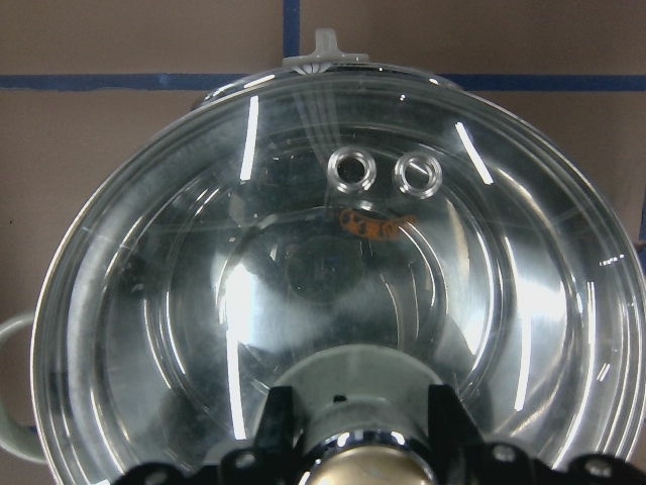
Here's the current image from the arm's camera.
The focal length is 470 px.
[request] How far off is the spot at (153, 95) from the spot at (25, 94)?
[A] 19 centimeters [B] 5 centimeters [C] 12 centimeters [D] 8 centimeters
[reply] D
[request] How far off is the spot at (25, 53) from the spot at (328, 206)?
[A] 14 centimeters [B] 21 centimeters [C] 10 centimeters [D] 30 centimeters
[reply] B
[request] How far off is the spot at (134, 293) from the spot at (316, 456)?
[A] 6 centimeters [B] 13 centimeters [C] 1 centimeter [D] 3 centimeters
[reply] B
